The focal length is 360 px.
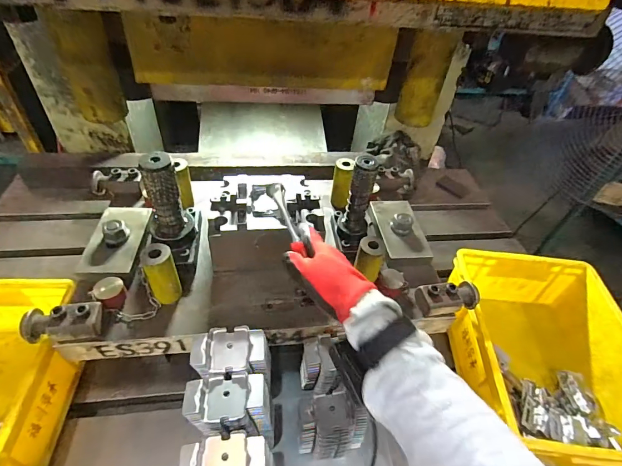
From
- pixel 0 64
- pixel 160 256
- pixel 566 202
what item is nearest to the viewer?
pixel 160 256

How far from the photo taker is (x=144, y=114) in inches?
41.04

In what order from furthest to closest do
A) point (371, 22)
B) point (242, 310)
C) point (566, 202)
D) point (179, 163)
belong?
point (566, 202)
point (179, 163)
point (242, 310)
point (371, 22)

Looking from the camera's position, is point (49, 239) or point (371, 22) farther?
point (49, 239)

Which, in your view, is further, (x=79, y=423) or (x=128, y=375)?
(x=128, y=375)

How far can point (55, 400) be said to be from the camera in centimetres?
52.7

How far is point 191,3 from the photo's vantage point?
0.878ft

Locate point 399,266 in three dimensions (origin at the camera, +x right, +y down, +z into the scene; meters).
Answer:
(0.155, 0.058, 0.626)

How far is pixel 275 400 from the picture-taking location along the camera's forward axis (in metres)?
0.586

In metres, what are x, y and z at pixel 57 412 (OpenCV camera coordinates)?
(-0.374, 0.266, 0.528)

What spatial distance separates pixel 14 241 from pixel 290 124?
905 millimetres

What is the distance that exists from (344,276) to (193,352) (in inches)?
8.67

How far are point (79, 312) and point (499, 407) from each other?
0.586m

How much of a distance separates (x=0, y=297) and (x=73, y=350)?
17.2 centimetres

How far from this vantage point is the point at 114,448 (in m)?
0.515

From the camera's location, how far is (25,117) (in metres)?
1.049

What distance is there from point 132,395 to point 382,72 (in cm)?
60.8

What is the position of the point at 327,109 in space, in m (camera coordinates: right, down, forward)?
(0.067, -0.487, 1.414)

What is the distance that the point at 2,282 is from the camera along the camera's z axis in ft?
1.875

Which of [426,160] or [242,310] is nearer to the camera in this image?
[242,310]

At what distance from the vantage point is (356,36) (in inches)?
12.60

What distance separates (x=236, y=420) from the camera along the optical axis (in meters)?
0.399

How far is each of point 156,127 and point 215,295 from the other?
81.3cm
